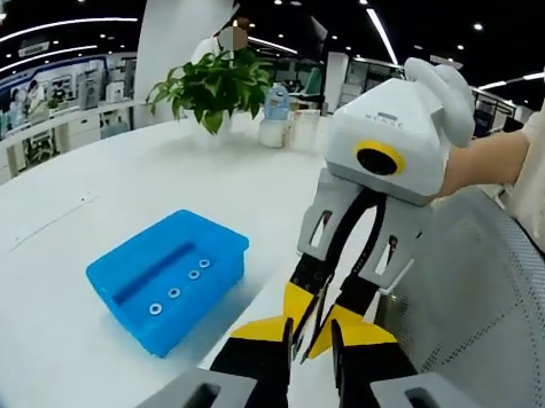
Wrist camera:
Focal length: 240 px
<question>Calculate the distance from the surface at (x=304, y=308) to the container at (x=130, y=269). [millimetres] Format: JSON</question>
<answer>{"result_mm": 221}</answer>
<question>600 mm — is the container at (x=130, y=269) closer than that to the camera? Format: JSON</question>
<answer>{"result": true}</answer>
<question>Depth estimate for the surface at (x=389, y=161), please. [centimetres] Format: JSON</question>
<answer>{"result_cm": 11}</answer>
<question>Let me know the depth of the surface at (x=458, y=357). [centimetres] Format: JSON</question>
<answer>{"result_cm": 14}</answer>
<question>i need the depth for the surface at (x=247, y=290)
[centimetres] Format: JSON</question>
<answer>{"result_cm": 27}</answer>
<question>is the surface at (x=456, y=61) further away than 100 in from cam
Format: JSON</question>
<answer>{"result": true}</answer>
